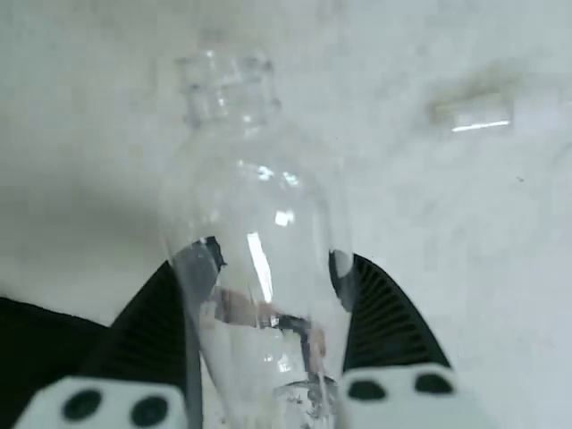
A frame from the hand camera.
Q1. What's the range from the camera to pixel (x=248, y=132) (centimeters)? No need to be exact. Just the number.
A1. 17

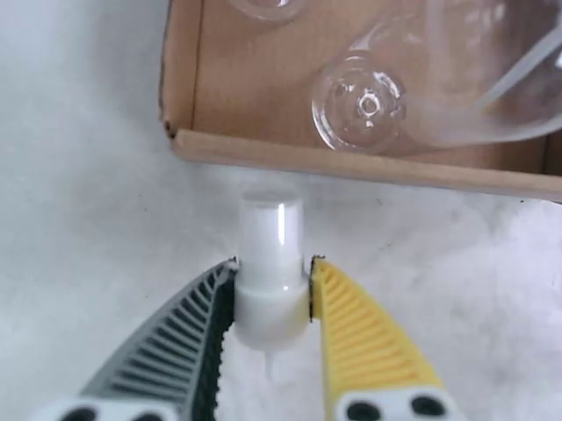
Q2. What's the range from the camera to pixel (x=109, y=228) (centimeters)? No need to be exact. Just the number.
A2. 15

